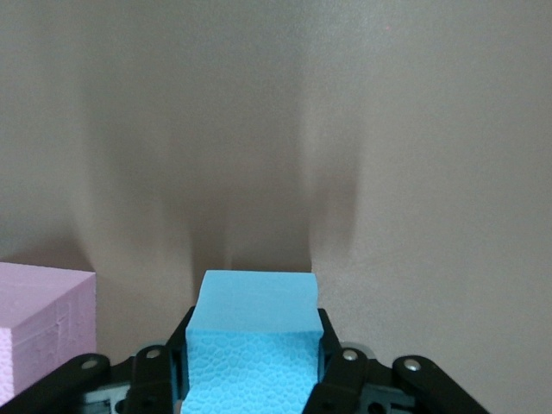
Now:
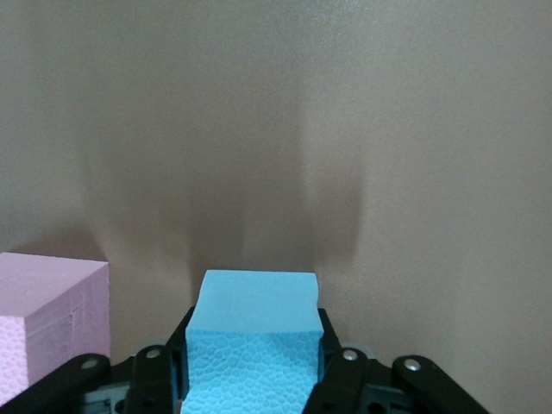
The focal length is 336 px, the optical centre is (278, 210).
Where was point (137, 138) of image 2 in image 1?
[125, 155]
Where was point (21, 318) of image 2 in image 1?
[8, 329]
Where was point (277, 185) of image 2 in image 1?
[258, 202]
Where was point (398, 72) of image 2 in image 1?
[373, 97]
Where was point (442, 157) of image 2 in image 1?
[414, 178]
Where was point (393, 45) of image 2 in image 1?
[369, 72]
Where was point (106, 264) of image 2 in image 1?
[93, 274]
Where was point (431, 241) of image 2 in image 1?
[404, 257]
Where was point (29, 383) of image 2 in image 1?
[15, 389]
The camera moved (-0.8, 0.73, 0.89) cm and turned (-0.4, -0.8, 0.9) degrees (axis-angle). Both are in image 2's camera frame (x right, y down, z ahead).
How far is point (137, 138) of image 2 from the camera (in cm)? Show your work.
Same point in image 1: (125, 155)
Lens distortion: small
Corrected for the turn = (125, 155) rotated by (0.4, 0.8, -0.9) degrees = (130, 155)
Shift in y = 155 - 138 = 17 px
Pixels from centre = 155 - 210 = -55 px
Depth = (focal length * move down - pixels from centre * move ahead) / shift = (336 * 0.73 - (-55) * 0.89) / 17 = (245.28 - (-48.95)) / 17 = 294.23 / 17 = 17.3 cm
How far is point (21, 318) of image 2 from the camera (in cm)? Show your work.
Same point in image 1: (8, 329)
Lens distortion: small
Corrected for the turn = (8, 329) rotated by (0.4, 0.8, -0.9) degrees = (18, 329)
Shift in y = 329 - 318 = 11 px
Pixels from centre = 329 - 210 = 119 px
Depth = (focal length * move down - pixels from centre * move ahead) / shift = (336 * 0.73 - 119 * 0.89) / 11 = (245.28 - 105.91) / 11 = 139.37 / 11 = 12.7 cm
